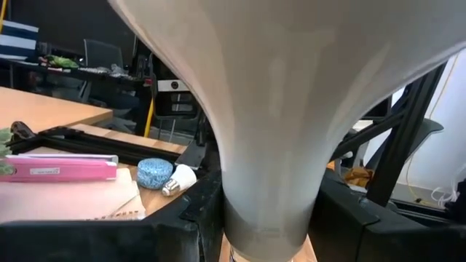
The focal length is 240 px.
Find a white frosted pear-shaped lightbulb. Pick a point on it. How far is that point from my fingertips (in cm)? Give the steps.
Where the fingertips would meet: pixel (256, 174), depth ≈ 11.0 cm
White frosted pear-shaped lightbulb: pixel (183, 178), depth ≈ 42.4 cm
Ahead = object depth - fingertip depth = 42.4 - 11.0 = 31.4 cm
Right of the fingertips ≈ -10.2 cm
Down from the fingertips ≈ 6.2 cm
Distance = √(ahead² + right² + down²) = √(31.4² + (-10.2)² + 6.2²) = 33.6 cm
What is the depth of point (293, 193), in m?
0.073
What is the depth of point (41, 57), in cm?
183.5
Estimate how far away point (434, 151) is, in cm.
261.2
